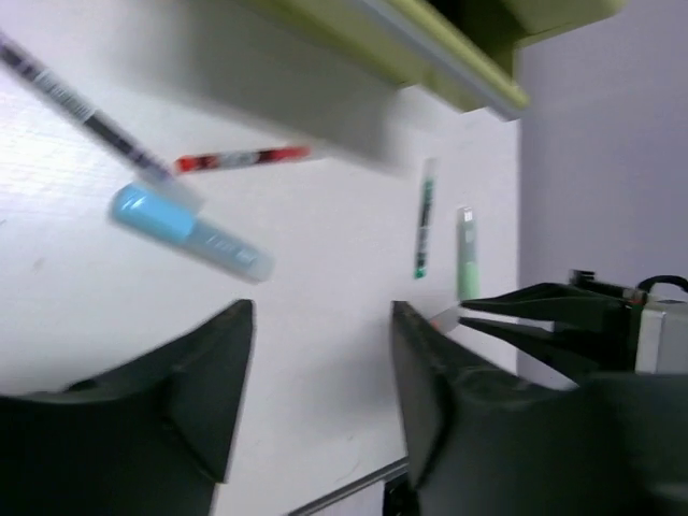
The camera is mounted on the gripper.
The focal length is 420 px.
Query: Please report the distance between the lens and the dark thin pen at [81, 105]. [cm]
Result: 24.1 cm
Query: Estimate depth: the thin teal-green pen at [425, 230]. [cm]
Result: 48.5 cm
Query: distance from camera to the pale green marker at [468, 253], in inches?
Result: 21.4 in
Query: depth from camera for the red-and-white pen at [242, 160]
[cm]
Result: 31.0 cm
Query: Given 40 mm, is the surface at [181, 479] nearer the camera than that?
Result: No
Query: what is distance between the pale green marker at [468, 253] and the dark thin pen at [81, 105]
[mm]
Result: 445 mm
